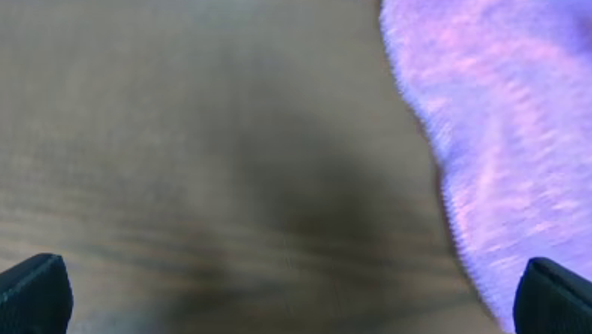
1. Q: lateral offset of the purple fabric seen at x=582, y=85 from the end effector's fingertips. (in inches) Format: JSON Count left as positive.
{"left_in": -7.1}
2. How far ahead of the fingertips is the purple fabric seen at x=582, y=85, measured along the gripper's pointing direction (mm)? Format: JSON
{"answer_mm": 203}
